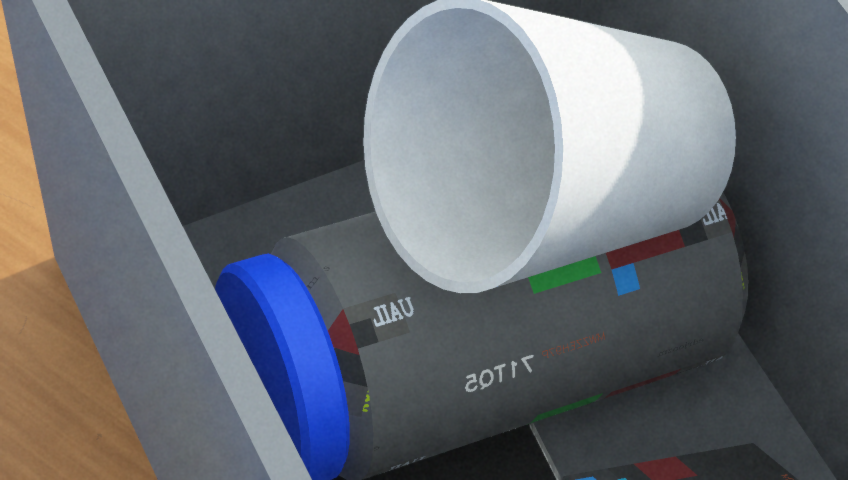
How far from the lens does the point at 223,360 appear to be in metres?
0.492

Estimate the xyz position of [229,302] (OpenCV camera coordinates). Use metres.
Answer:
(-0.057, 0.018, 0.625)

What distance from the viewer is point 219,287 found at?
2.069ft

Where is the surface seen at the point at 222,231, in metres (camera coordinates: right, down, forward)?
(-0.068, -0.003, 0.720)

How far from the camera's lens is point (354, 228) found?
0.621 metres

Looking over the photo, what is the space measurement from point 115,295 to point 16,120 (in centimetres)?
16.3

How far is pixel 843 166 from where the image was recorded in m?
0.591

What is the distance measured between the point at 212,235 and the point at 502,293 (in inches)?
5.65

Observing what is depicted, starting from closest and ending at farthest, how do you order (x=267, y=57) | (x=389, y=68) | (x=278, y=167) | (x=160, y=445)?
(x=389, y=68) < (x=160, y=445) < (x=267, y=57) < (x=278, y=167)

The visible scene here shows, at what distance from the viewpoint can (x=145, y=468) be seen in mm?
669

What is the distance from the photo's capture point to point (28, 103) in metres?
0.637

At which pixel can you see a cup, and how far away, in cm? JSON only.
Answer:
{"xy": [497, 144], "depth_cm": 61.5}

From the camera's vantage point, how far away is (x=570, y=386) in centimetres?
63.0

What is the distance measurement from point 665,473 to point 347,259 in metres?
0.112

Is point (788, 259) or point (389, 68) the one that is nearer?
point (389, 68)

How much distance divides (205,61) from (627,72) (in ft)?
0.509

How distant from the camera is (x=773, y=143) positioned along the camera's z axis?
0.627 metres

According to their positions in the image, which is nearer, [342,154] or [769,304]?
[769,304]
